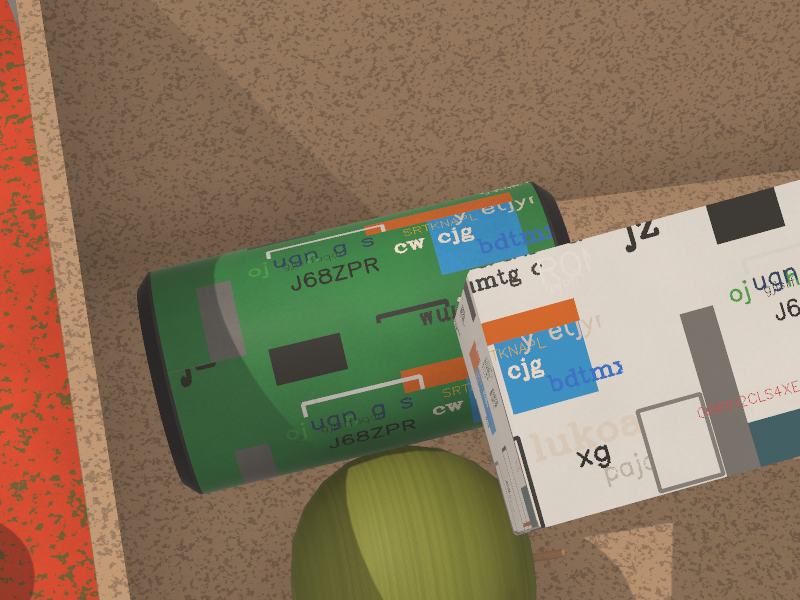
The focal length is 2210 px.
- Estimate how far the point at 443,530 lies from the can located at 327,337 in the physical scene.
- roughly 6.2 cm
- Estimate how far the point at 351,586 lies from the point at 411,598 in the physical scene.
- roughly 1.7 cm
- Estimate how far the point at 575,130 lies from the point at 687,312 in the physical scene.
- roughly 27.4 cm
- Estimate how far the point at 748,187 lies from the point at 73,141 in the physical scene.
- roughly 24.8 cm
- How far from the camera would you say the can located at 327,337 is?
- roughly 60.8 cm
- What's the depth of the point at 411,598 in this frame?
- roughly 60.5 cm
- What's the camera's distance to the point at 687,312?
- roughly 51.1 cm
